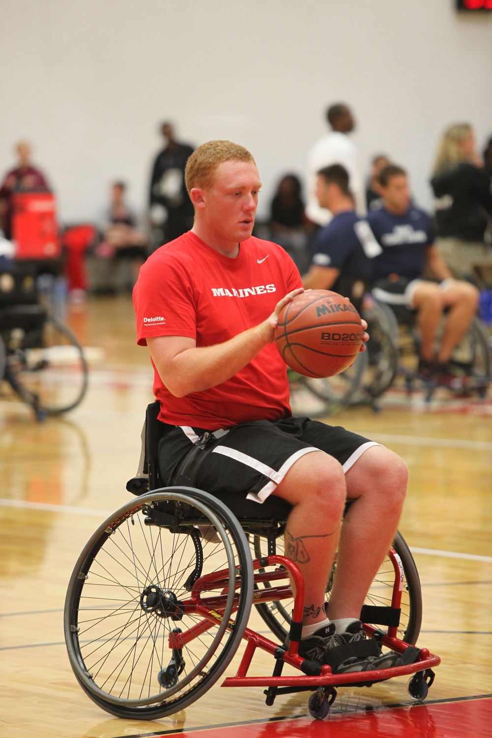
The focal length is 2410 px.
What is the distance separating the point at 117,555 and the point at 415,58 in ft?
82.4

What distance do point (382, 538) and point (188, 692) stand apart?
0.59 m

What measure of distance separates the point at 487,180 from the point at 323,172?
11.1 feet

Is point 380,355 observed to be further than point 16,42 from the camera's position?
No

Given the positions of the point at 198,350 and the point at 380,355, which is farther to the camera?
the point at 380,355

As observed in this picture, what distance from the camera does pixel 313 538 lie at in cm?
499

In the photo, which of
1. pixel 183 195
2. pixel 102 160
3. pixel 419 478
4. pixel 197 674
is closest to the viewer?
pixel 197 674

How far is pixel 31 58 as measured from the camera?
2883 centimetres

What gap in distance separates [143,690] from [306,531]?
0.77 metres

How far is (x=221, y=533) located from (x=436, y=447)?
7456 mm

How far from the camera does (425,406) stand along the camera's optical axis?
1505 centimetres

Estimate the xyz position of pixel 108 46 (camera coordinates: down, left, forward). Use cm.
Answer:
(-397, 169, 2964)

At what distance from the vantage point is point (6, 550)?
832 cm

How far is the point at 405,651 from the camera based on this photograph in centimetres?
523

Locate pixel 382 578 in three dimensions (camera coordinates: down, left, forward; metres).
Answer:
(0.63, -0.41, 7.21)

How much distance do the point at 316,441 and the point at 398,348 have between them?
869 centimetres

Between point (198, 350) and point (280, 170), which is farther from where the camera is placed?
point (280, 170)

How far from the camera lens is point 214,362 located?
5.11 m

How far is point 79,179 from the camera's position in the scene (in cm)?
3019

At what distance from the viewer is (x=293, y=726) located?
498 centimetres

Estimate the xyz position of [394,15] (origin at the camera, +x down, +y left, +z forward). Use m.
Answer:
(-4.73, -1.98, 32.12)

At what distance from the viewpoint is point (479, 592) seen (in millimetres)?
7187

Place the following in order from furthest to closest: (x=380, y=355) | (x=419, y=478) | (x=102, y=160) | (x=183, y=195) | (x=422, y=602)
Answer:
(x=102, y=160) > (x=183, y=195) > (x=380, y=355) > (x=419, y=478) > (x=422, y=602)
